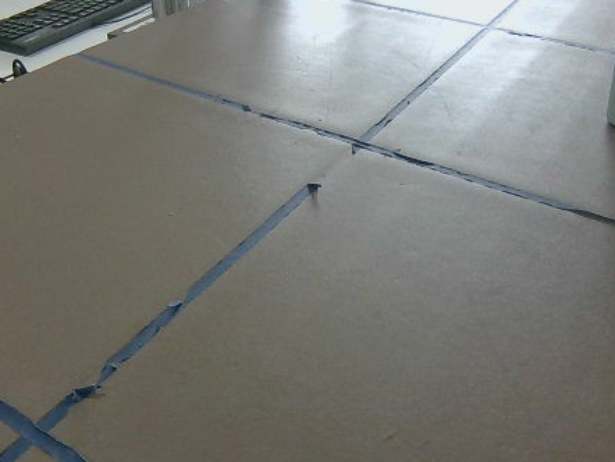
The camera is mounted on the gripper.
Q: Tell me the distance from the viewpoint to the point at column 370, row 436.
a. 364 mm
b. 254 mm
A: a
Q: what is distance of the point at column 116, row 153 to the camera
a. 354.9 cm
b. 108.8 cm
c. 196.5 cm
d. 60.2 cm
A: d
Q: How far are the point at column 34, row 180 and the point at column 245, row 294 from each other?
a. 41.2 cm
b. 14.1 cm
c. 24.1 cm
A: c
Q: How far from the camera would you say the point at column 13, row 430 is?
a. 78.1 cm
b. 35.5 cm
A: b
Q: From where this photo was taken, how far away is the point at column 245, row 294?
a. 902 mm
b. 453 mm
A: b
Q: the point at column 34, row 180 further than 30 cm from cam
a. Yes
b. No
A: a
